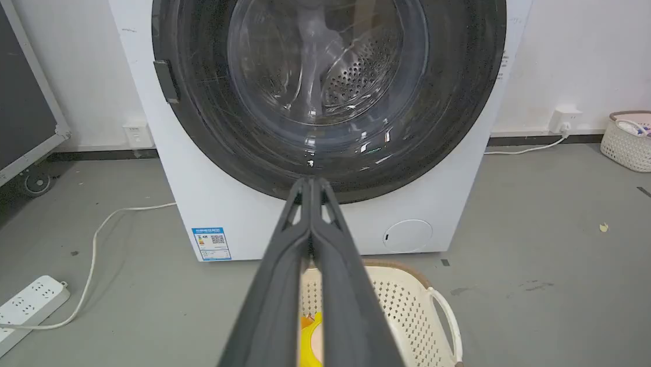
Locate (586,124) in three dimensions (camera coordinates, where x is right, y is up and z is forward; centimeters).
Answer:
(106.6, 24.0, 112.7)

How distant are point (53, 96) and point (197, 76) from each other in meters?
0.925

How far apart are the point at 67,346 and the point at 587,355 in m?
1.032

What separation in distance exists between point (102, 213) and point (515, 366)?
1.145m

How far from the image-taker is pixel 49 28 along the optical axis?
32.57 inches

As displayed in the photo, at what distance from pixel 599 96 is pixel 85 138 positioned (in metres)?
2.024

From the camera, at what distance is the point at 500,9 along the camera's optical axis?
1.146 ft

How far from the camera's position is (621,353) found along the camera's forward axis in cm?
53.6

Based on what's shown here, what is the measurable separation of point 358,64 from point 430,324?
0.444m

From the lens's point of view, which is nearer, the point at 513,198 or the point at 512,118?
the point at 513,198

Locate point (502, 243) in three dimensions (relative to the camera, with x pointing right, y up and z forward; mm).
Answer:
(470, -161, 763)

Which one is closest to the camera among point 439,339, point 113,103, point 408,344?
point 439,339

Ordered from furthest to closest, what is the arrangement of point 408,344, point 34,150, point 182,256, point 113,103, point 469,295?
point 113,103, point 34,150, point 182,256, point 469,295, point 408,344

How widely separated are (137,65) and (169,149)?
14.7 cm

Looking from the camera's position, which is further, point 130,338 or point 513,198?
point 513,198

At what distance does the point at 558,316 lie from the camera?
604 mm

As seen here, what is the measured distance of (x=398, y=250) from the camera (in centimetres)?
69.1

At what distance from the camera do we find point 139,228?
81.8 cm

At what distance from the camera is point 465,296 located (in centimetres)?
64.5

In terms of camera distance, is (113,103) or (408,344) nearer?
(408,344)

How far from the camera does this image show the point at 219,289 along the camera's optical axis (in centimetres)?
65.5

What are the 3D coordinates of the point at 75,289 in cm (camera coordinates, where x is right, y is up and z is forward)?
(-60.2, -25.6, 65.7)

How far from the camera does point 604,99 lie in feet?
3.492
